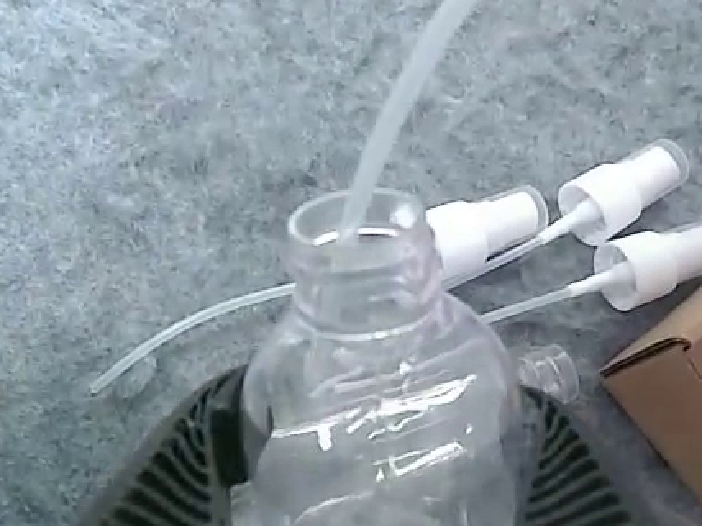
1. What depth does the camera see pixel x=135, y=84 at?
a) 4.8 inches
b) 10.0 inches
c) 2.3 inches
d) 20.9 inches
b
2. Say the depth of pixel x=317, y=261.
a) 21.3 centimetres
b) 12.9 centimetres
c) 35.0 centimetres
b
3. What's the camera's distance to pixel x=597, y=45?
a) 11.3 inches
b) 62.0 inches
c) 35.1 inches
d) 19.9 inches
a
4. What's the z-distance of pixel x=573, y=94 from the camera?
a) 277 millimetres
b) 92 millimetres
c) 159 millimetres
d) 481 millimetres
a
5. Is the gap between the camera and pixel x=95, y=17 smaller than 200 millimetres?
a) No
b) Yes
a
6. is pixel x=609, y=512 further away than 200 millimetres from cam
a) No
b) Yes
a
